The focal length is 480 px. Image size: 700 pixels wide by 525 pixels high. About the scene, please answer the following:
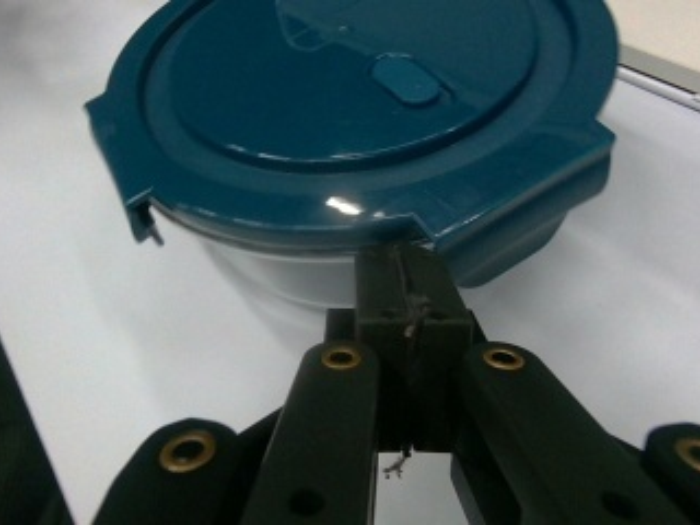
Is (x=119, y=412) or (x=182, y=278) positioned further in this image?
(x=182, y=278)

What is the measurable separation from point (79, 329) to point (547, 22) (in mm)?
188

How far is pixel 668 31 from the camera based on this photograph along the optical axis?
20.8cm

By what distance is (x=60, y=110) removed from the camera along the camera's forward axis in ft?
0.850

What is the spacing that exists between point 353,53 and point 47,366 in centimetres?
15.0

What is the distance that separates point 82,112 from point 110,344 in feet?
0.498

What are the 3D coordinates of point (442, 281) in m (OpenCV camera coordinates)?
(0.016, 0.003, 0.082)

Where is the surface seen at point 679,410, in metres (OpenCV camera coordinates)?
(0.094, 0.042, 0.135)

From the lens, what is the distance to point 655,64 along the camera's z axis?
0.663 feet

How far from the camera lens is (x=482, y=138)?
3.86 inches

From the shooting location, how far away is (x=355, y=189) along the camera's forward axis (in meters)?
0.095

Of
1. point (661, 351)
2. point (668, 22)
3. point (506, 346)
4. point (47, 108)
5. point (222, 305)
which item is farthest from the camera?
point (47, 108)

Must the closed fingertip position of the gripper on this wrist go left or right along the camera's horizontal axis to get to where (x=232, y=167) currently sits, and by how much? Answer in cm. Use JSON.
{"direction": "left", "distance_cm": 3.8}

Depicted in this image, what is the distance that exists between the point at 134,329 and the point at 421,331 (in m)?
0.135

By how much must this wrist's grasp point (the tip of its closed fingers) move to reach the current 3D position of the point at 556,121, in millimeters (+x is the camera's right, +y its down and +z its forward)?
(41, -40, 1)

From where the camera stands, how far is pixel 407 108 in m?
0.113

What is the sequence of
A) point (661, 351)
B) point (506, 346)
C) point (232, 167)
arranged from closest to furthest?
point (506, 346) → point (232, 167) → point (661, 351)

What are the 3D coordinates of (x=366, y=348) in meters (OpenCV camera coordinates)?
(0.002, 0.013, 0.073)

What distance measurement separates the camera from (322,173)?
0.099 meters

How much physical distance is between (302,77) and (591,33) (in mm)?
79

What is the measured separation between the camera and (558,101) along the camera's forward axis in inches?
4.62

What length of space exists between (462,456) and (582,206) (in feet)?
0.442

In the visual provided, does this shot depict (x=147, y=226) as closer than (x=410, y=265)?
No

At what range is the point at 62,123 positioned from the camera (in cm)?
25.2

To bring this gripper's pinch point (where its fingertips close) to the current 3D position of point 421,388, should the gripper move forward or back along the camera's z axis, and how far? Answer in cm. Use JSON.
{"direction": "back", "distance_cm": 3.6}

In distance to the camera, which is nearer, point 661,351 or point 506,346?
point 506,346

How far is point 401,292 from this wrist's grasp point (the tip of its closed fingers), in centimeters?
3.3
